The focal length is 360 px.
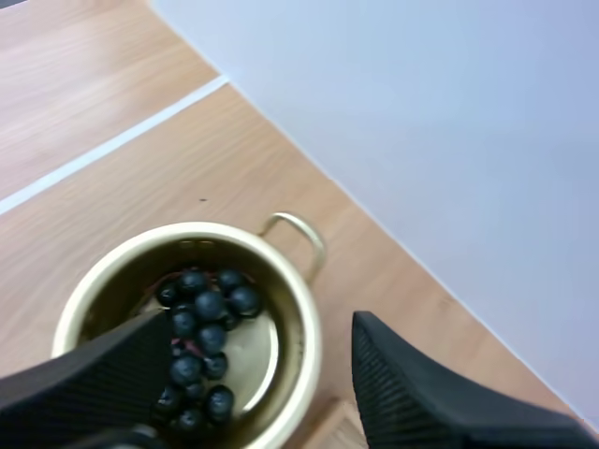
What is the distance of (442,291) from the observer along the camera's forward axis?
1.152 ft

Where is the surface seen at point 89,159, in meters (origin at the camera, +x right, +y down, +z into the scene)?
(-0.206, -0.067, 0.348)

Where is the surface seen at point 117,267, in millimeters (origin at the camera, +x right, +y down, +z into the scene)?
(-125, 26, 244)

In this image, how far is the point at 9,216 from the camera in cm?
31.4

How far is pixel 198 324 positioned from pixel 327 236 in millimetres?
157

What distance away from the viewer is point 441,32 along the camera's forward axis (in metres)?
0.201

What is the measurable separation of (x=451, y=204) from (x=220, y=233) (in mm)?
177

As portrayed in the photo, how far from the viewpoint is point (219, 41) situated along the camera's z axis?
0.377 meters

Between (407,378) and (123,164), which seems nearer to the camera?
(407,378)

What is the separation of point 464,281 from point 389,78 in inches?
7.50

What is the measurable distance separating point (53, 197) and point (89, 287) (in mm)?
144

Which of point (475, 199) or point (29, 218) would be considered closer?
point (475, 199)

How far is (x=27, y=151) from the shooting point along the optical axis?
34.1cm

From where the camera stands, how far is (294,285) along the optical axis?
0.254m

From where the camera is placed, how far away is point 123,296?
25.4cm

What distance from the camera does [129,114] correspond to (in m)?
0.376

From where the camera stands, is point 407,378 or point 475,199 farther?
point 475,199

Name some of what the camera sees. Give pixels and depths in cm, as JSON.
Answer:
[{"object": "pot", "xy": [300, 317], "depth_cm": 24.8}, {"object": "grapes", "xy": [201, 341], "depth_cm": 23.5}]
